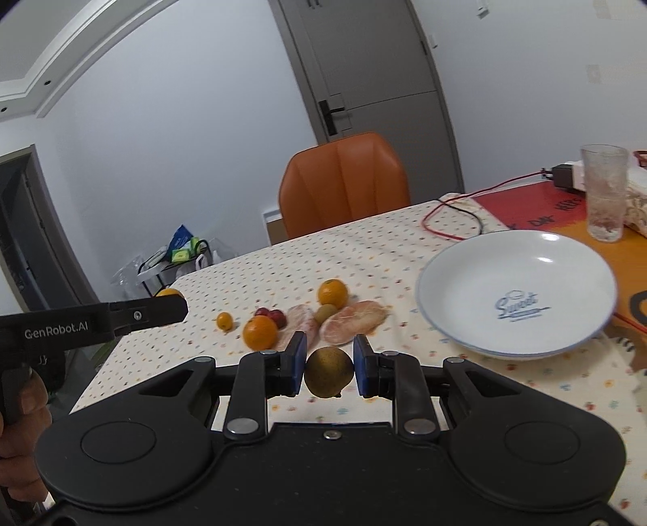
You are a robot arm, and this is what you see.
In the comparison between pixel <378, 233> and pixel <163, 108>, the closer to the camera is pixel <378, 233>.
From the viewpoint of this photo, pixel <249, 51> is 1.58 m away.
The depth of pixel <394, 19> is 1.45 m.
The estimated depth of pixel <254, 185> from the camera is 2.00 m.
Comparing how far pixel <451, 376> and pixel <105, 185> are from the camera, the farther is pixel <105, 185>.
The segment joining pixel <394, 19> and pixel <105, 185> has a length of 2.55 m.
